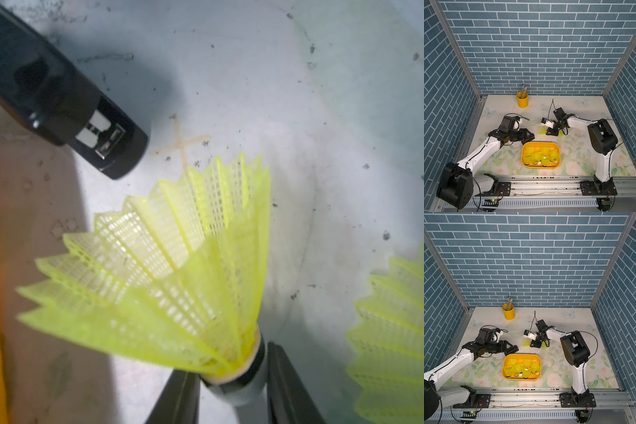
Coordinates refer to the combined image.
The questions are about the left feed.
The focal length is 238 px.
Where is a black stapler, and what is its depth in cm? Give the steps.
Pixel: (46, 87)
Edges: (13, 118), (68, 59)
Size in the image = √((68 - 13)² + (118 - 59)²) = 81 px
Real size ≈ 2.9 cm
Depth = focal length · real size / size in the image = 238 · 2.9 / 81 = 8.5 cm
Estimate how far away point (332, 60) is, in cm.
11.9
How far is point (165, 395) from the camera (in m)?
0.068
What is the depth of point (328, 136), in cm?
11.5
